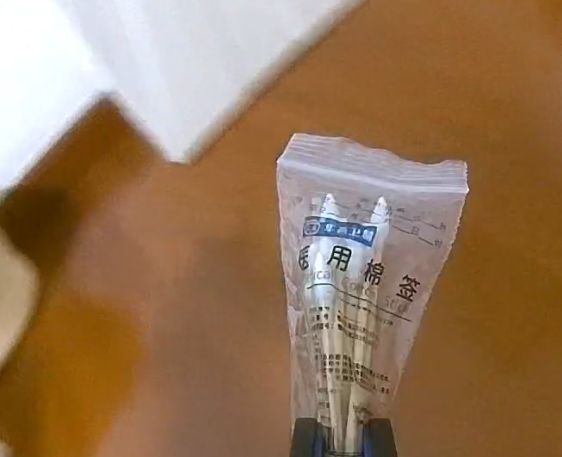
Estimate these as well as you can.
What's the depth to the swab packet at (356, 281)? The depth is 122 millimetres.
Which of the spot at pixel (375, 23) or the spot at pixel (64, 350) is the shorter distance from the camera? Pretty sure it's the spot at pixel (64, 350).
please estimate depth for the spot at pixel (361, 424) About 105 millimetres from the camera.
Estimate the distance between the camera and the spot at pixel (170, 92). Approximately 700 millimetres.
